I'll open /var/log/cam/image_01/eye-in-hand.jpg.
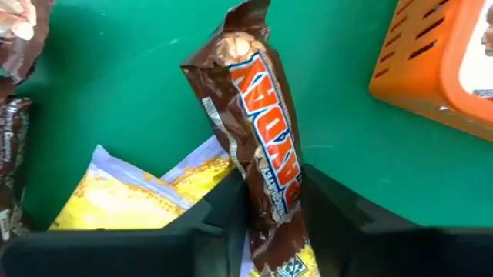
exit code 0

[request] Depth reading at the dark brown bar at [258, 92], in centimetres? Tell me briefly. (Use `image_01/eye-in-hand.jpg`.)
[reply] About 7.3 centimeters.
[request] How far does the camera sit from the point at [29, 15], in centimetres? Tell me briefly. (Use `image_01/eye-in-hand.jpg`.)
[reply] Maybe 8.0 centimeters.
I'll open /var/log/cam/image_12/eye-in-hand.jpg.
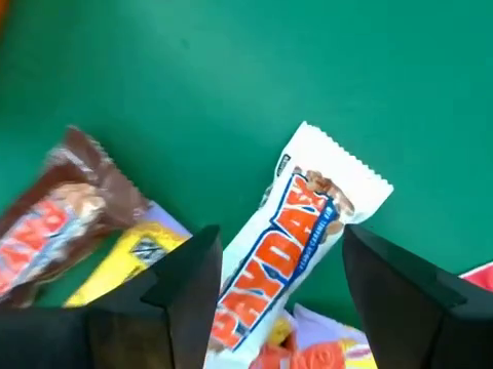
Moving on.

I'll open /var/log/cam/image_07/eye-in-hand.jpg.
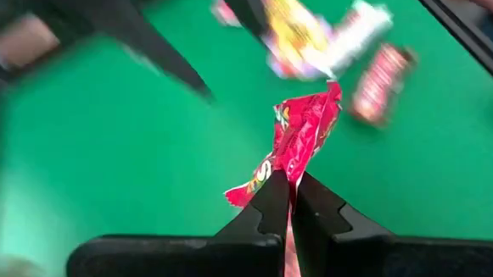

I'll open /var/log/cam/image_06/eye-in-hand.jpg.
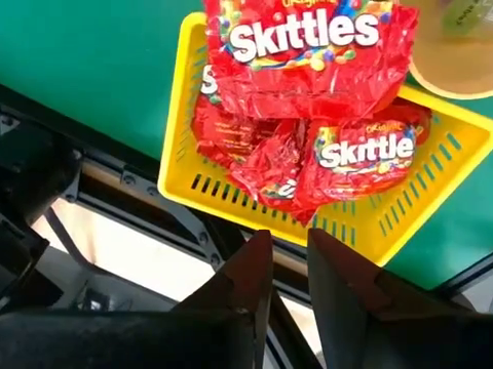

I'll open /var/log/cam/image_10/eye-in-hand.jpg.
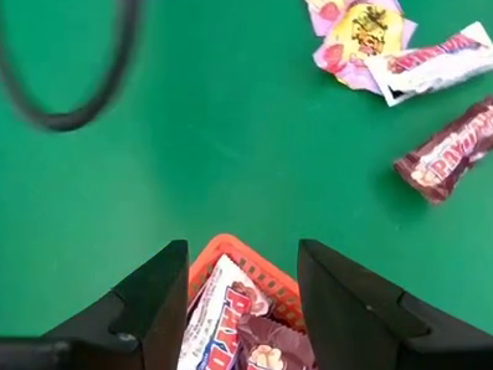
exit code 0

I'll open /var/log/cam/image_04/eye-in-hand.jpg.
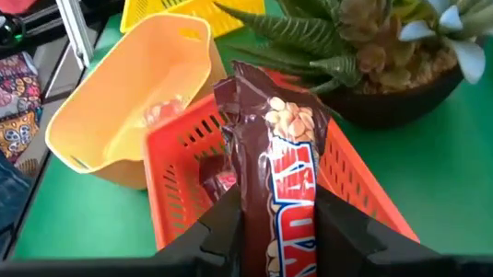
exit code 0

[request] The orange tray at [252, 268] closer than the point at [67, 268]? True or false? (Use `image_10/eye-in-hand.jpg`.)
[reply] true
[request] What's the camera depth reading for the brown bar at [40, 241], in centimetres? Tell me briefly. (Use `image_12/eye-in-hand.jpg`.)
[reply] Maybe 11.5 centimeters.
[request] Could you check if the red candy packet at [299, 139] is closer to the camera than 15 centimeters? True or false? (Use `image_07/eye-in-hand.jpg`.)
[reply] true
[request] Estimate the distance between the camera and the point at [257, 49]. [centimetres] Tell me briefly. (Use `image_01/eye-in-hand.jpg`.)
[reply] About 7.1 centimeters.
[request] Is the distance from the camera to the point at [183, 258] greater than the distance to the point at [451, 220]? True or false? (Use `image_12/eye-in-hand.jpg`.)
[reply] false
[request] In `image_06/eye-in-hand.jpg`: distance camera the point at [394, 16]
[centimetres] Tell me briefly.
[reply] Depth: 11.7 centimeters.
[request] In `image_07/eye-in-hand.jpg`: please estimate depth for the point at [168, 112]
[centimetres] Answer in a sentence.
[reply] Its depth is about 40.9 centimeters.
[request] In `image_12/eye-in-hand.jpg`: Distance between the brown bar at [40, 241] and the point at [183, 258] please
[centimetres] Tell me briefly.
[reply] Estimated: 6.7 centimeters.
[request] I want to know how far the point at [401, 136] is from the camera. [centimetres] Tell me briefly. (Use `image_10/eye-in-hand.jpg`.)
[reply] Looks like 32.5 centimeters.
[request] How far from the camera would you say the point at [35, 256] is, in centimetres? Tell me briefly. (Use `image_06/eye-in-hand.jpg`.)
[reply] 18.9 centimeters.
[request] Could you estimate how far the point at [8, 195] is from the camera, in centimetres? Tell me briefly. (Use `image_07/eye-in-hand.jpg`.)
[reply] About 47.9 centimeters.
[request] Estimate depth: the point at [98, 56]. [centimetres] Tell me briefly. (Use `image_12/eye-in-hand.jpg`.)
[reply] Estimated at 13.2 centimeters.
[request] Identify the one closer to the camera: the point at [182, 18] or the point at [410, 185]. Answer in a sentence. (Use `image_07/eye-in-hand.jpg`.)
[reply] The point at [410, 185] is nearer.
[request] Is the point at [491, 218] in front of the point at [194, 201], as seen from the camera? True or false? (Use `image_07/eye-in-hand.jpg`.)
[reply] true
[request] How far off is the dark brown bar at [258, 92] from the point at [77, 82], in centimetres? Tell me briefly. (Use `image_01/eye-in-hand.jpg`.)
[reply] ~7.6 centimeters
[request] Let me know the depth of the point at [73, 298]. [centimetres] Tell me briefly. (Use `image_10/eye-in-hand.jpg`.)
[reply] Maybe 26.9 centimeters.
